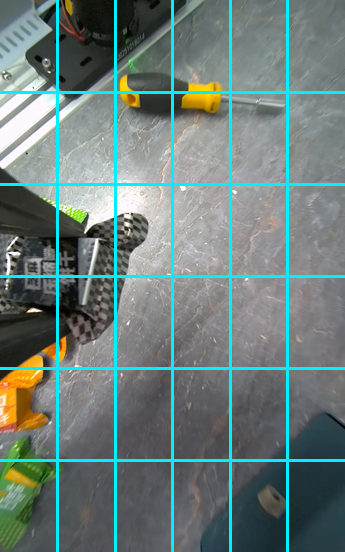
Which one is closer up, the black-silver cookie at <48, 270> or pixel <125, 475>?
The black-silver cookie at <48, 270>.
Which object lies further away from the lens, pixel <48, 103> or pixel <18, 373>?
Pixel <48, 103>.
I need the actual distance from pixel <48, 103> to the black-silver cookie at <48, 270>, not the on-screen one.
27.4 centimeters.
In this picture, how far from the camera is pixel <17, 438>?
21.3 centimeters.
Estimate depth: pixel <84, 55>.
23.1 centimeters.
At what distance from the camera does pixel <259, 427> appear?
22.3 centimeters.
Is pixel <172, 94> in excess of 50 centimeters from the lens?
No.
